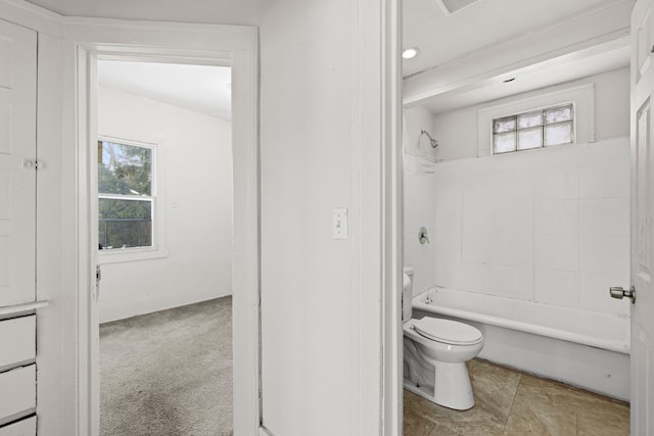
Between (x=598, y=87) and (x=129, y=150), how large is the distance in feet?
15.9

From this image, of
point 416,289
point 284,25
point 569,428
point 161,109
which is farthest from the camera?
point 161,109

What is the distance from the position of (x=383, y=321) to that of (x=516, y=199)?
267cm

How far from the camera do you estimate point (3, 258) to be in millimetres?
1307

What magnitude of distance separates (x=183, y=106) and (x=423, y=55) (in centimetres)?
308

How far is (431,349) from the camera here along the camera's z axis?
2.02 metres

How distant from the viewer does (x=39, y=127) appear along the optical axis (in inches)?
54.6

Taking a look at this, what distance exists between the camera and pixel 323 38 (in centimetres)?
121

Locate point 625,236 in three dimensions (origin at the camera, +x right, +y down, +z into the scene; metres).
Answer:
(2.42, 0.15, 2.45)

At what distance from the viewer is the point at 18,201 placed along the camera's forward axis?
4.39 feet

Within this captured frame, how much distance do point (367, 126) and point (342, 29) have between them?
41 centimetres

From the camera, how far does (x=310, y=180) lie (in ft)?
4.12

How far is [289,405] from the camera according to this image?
54.0 inches

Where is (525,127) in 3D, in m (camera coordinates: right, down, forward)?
(1.99, -0.91, 3.03)

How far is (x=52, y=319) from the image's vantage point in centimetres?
142

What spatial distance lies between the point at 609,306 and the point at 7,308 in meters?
3.93

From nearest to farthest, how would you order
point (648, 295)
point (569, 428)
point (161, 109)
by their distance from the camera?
point (648, 295), point (569, 428), point (161, 109)

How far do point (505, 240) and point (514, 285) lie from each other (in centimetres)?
45

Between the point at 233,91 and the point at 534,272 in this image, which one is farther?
the point at 534,272

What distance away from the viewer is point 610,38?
176 cm

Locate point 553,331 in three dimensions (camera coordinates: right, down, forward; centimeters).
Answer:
(165, 83, 220)

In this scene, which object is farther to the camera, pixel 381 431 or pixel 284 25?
pixel 284 25

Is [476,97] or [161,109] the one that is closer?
[476,97]
